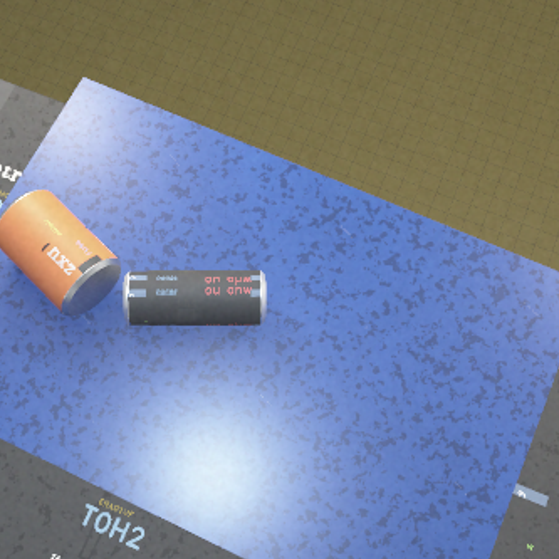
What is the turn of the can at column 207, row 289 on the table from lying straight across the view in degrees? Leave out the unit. 1
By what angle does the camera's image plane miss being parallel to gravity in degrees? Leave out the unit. 67
